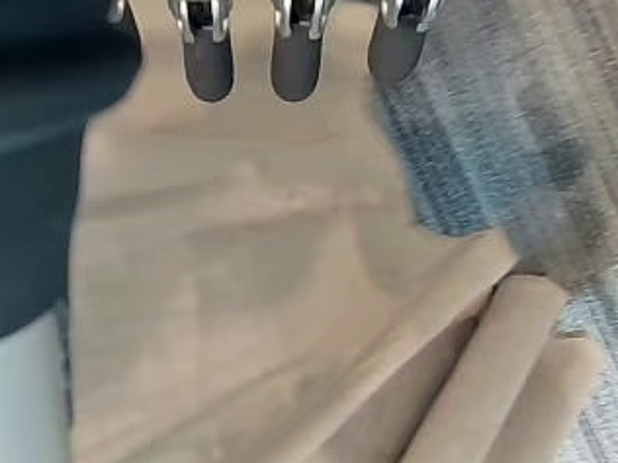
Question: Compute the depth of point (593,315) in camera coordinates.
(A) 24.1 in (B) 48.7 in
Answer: A

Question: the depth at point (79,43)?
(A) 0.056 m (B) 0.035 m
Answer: A

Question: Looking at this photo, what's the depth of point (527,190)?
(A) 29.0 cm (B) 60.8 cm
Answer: B

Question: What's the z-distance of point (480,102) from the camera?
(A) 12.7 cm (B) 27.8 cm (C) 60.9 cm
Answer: C

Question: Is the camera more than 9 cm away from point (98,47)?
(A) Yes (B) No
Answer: B

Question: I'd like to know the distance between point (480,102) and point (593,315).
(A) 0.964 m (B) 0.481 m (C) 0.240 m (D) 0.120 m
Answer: C

